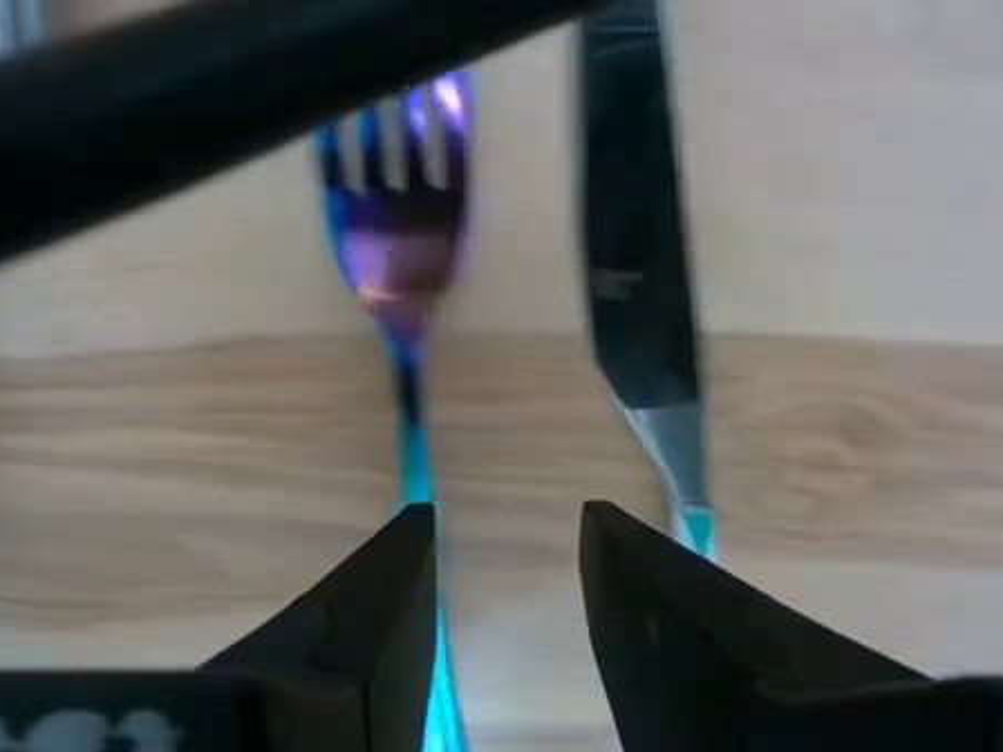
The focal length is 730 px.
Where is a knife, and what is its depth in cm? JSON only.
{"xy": [636, 238], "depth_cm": 12.7}
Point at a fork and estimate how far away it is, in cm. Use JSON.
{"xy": [392, 200], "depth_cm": 12.5}
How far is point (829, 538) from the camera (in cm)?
15.2
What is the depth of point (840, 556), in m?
0.153
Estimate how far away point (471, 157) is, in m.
0.122
